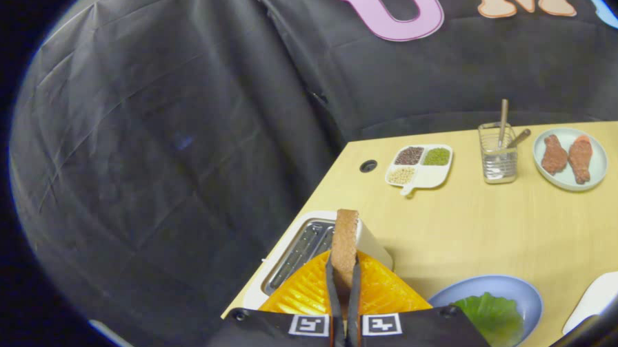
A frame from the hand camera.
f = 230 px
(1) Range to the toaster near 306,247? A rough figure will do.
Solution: 30 cm.
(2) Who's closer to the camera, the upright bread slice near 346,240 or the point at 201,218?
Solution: The upright bread slice near 346,240.
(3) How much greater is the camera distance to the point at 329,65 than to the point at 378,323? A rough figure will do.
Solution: 68 cm.
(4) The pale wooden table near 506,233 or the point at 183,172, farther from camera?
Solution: The point at 183,172.
